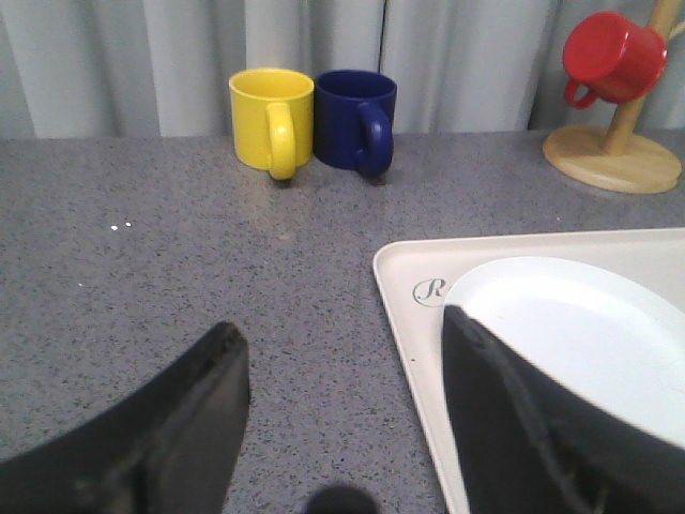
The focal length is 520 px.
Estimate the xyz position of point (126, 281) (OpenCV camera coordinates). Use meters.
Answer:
(-0.170, 0.038, 0.414)

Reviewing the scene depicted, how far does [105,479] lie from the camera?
63 mm

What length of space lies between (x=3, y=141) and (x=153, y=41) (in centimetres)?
21.2

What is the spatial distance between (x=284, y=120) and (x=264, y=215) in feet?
0.317

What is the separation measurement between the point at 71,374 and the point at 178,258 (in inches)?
5.04

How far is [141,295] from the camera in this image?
402mm

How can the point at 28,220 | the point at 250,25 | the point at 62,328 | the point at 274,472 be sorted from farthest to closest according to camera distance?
the point at 250,25, the point at 28,220, the point at 62,328, the point at 274,472

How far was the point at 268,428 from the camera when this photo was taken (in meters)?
0.312

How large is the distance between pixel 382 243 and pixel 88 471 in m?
0.412

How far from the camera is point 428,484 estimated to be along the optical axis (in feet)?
0.950

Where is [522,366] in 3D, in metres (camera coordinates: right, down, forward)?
(0.032, 0.024, 0.093)

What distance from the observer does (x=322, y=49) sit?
0.609m

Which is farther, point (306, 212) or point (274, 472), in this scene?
point (306, 212)

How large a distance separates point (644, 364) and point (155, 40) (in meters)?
0.537

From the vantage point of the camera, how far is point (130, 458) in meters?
0.067

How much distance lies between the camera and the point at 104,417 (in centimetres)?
7.7

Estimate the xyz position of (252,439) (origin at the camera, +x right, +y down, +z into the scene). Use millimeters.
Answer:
(-53, 120, 306)

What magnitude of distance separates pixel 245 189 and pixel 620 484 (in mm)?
501

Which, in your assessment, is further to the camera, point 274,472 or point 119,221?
point 119,221

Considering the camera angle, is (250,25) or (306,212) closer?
(306,212)

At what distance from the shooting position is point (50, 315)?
380 millimetres

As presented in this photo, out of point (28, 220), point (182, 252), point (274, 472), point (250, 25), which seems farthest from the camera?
point (250, 25)

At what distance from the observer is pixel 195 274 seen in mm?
424
